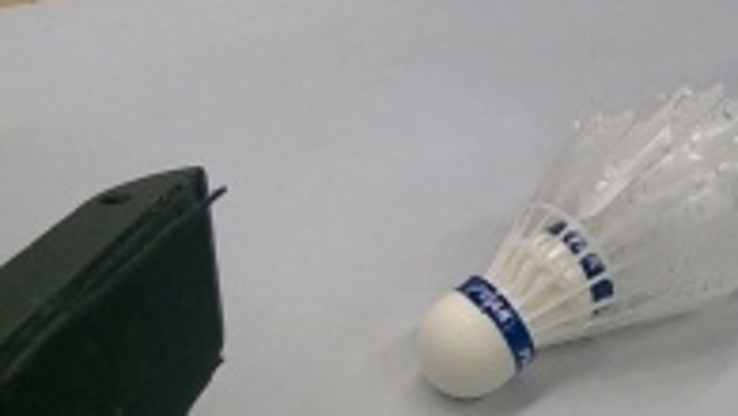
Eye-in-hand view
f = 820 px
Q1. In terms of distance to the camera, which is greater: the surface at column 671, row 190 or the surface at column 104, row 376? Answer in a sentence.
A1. For the surface at column 671, row 190 versus the surface at column 104, row 376, the deeper object is the surface at column 671, row 190.

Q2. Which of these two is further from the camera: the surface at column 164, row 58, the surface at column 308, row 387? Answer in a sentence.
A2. Of the two, the surface at column 164, row 58 and the surface at column 308, row 387, the farther is the surface at column 164, row 58.

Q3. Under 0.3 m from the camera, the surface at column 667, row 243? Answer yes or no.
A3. yes

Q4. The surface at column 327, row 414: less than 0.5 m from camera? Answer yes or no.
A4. yes

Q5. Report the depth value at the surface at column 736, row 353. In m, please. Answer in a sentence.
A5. The camera sees the surface at column 736, row 353 at a depth of 0.215 m.

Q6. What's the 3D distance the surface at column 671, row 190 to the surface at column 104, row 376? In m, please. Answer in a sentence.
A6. The Euclidean distance from the surface at column 671, row 190 to the surface at column 104, row 376 measures 0.154 m.

